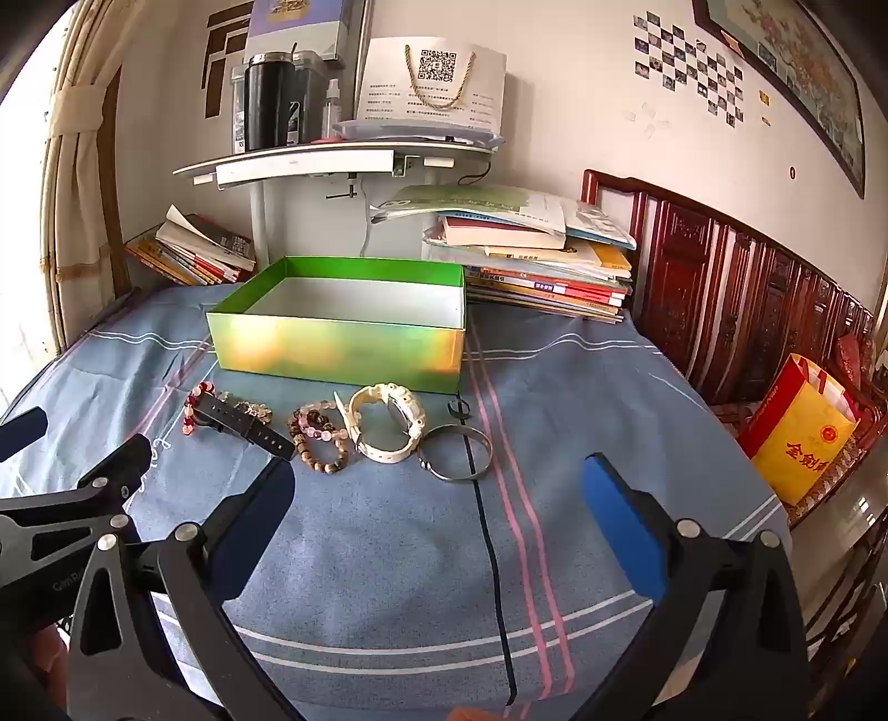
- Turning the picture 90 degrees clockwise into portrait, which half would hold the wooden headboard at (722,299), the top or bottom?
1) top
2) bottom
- 2
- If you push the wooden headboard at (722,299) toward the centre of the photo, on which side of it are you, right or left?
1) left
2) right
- 2
